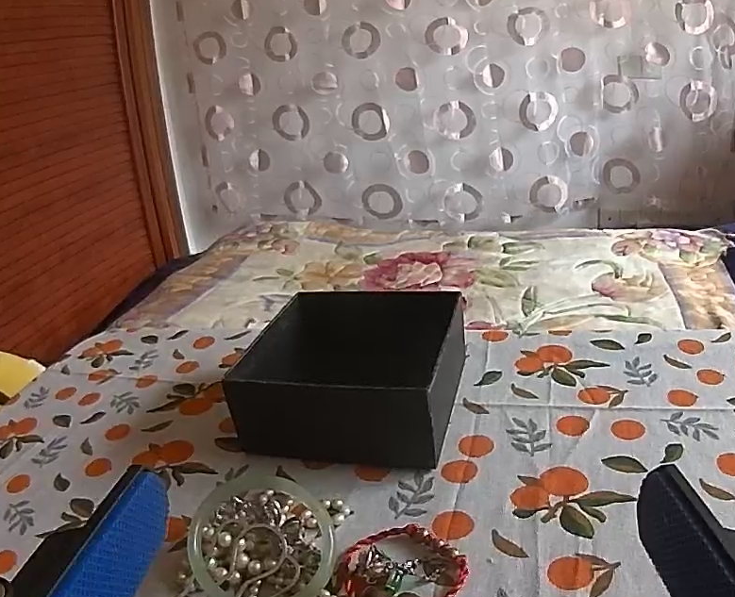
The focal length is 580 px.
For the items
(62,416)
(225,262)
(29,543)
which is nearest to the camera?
(29,543)

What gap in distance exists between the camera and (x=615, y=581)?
0.746 ft

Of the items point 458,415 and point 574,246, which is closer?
point 458,415

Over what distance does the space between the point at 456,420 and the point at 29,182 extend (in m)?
1.063

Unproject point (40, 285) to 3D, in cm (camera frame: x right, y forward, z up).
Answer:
(-68.2, 107.3, 3.0)

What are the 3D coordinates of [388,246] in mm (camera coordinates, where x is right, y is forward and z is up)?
(53, 1500, 134)

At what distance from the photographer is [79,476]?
0.352 meters

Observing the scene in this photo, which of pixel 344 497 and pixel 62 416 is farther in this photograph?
pixel 62 416

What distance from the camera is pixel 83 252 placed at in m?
1.209

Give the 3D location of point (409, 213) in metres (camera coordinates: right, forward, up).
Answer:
(0.164, 2.302, 0.339)

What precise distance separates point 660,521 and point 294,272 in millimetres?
1322

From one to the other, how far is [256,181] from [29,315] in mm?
1460

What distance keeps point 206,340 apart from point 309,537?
0.285m

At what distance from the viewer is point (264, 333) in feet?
1.278

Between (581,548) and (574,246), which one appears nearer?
(581,548)

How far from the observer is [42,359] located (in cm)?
106.1

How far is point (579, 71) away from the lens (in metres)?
1.921

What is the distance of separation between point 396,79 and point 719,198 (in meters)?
1.331

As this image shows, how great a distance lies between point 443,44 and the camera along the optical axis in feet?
6.564

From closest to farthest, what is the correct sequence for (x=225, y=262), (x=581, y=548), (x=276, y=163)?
(x=581, y=548) → (x=225, y=262) → (x=276, y=163)

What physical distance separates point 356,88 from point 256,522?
2091 mm

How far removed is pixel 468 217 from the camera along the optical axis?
88.64 inches

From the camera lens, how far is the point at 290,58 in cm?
215.0
